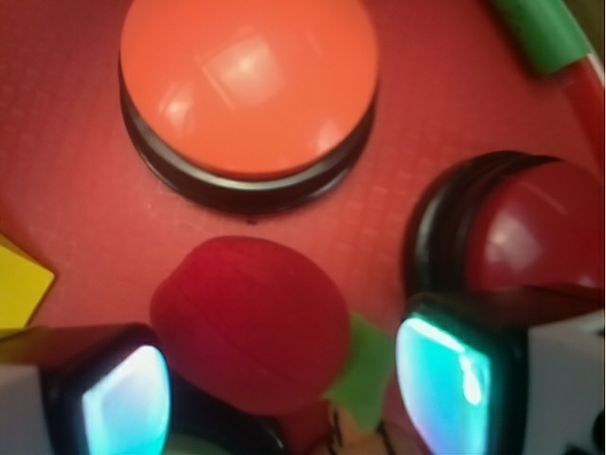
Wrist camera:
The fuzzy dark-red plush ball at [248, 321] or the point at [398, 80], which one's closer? the fuzzy dark-red plush ball at [248, 321]
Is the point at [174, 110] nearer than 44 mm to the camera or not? no
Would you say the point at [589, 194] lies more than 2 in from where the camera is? yes
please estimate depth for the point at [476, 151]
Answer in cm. ~12.6 cm
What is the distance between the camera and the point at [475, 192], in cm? ~10.1 cm
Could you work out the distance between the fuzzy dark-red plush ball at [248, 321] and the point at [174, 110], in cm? ~5.6 cm
